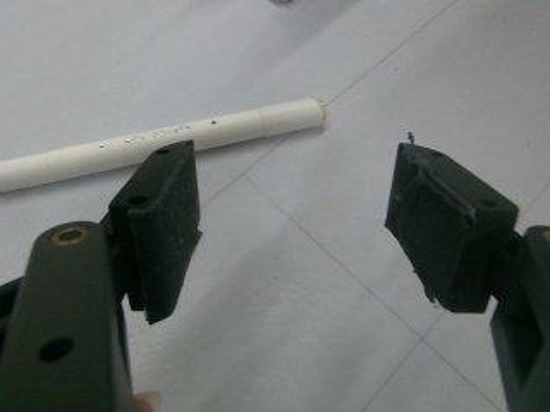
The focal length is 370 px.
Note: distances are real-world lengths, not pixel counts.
Input: distance between the point at (454, 91) and the point at (380, 266)? Reply in plain English.
Output: The segment joining the point at (454, 91) and the point at (380, 266) has a length of 9.5 cm.
Input: Can you tell if the point at (380, 266) is closer to the camera than the point at (454, 91)?
Output: Yes.
Input: How far into the scene is the point at (377, 294), counting from the camera? Reply in plain English.
Output: The scene depth at the point at (377, 294) is 13.5 cm.
Input: Quick one: depth of the point at (172, 388)? Reply in plain English.
Output: Measured from the camera, the point at (172, 388) is 12.2 cm away.
Input: From this vantage point, how far off is the point at (191, 321)? Reply in plain English.
Output: From the viewpoint of this photo, the point at (191, 321) is 13.2 cm away.
